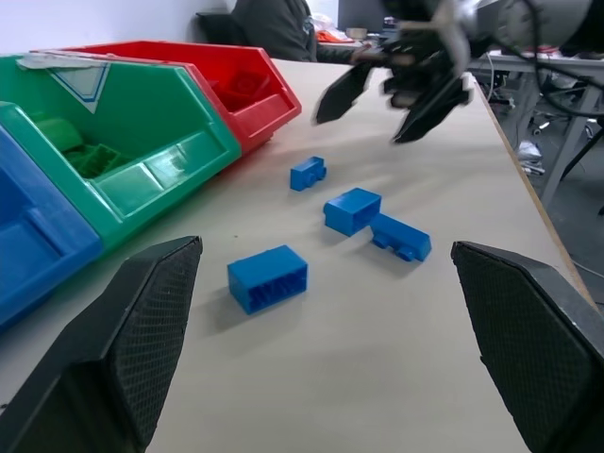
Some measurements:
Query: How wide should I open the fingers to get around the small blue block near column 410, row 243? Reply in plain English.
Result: It's about 1.6 cm across.
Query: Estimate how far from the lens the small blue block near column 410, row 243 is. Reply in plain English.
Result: Depth: 20.4 cm.
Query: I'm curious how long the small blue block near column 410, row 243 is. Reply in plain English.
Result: I make the small blue block near column 410, row 243 about 3.6 cm.
